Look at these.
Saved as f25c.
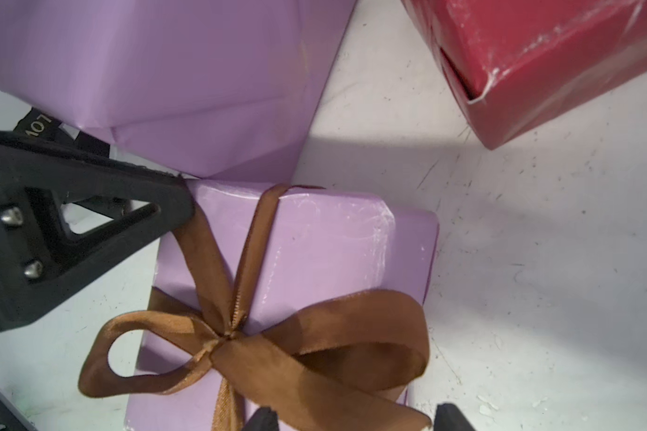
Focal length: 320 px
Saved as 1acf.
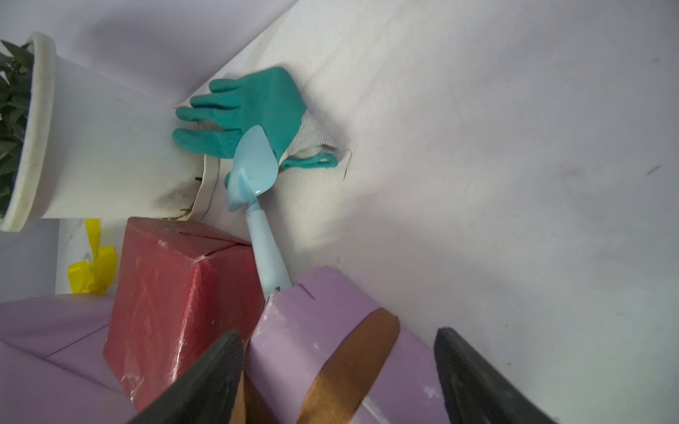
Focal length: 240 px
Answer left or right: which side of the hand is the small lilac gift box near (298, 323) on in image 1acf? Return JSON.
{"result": "left"}
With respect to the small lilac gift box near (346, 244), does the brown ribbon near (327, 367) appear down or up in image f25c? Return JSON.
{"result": "down"}
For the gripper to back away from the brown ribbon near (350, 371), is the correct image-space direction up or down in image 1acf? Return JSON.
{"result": "up"}
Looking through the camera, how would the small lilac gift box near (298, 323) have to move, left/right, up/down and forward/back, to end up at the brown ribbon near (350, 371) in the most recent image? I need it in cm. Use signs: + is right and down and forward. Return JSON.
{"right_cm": 2.6, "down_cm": 1.5, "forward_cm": -1.3}
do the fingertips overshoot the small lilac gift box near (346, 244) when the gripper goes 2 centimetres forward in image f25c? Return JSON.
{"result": false}
